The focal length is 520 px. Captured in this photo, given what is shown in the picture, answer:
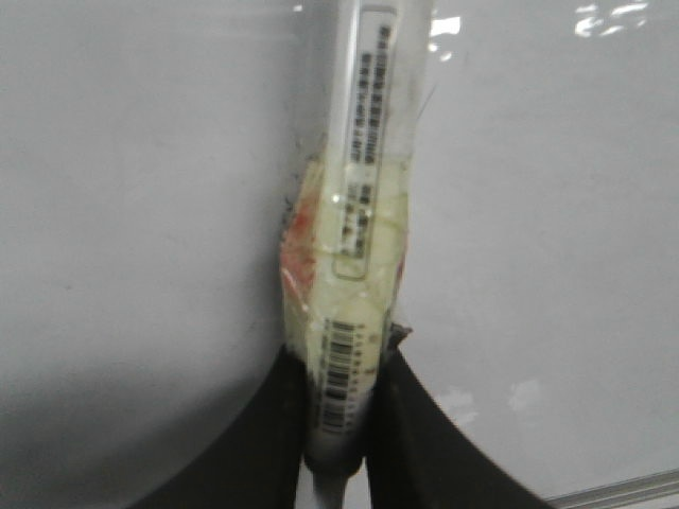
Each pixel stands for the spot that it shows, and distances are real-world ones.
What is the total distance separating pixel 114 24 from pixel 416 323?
9.9cm

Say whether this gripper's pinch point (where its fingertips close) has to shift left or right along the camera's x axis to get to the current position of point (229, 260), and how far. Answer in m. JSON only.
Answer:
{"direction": "left", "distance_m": 0.026}

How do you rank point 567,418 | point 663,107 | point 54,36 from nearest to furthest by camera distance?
point 54,36
point 663,107
point 567,418

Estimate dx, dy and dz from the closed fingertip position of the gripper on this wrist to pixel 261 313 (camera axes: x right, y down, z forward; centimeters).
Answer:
(-1.9, -1.3, 1.4)

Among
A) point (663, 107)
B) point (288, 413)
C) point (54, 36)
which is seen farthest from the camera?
point (663, 107)

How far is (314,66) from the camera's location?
0.115 meters

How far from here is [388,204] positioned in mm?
84

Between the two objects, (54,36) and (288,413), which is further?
(54,36)

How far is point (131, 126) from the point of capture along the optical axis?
0.114 meters

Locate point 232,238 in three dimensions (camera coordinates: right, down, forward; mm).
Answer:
(-25, 1, 124)

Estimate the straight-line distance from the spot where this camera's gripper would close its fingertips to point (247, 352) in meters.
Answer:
0.029

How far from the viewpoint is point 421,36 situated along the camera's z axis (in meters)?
0.082

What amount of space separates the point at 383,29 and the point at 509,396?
0.372 ft

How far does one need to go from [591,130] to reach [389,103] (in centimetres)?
7.5

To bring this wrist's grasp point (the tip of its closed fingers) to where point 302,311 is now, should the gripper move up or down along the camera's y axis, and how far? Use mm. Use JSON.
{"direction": "up", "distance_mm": 19}

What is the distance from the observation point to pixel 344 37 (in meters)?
0.080

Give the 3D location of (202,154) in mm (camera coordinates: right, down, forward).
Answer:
(-31, -18, 118)

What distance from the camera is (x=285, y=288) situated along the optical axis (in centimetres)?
10.0

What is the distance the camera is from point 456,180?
129 millimetres

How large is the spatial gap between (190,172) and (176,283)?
2.7 cm

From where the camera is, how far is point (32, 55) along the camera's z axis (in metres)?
0.108

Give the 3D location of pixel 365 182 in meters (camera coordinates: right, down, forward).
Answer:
(0.004, -0.008, 0.083)

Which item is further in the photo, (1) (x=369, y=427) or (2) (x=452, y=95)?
(2) (x=452, y=95)

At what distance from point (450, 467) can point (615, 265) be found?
0.315ft

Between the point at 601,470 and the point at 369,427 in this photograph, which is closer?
the point at 369,427

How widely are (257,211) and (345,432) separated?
54 millimetres

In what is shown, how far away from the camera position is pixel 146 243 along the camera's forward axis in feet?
0.399
